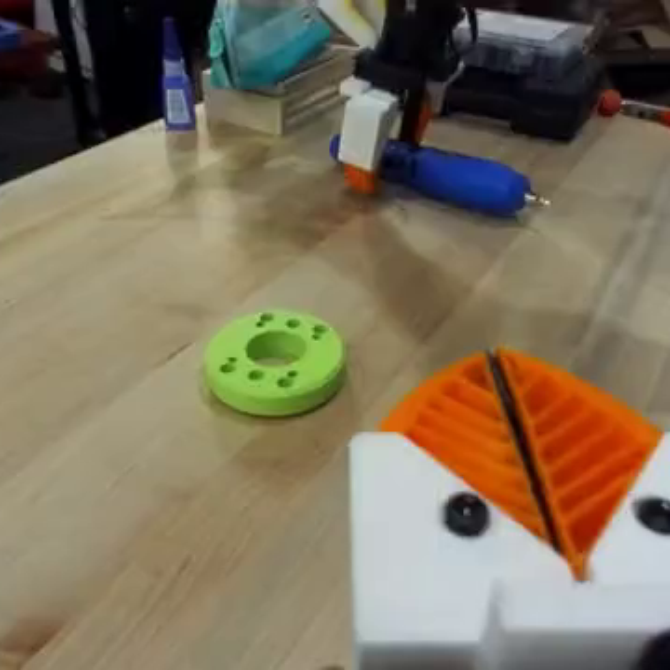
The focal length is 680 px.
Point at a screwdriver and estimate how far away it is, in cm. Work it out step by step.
Location: (469, 183)
Opposite edges: (458, 205), (471, 156)
Size in pixels = √((471 − 458)² + (205 − 156)²) = 51 px
Physical size ≈ 4.5 cm
Depth = focal length × physical size / size in pixels = 680 × 4.5 / 51 = 60.0 cm
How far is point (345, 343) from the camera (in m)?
0.469
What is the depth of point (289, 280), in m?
0.531
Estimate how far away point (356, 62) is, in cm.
59.6
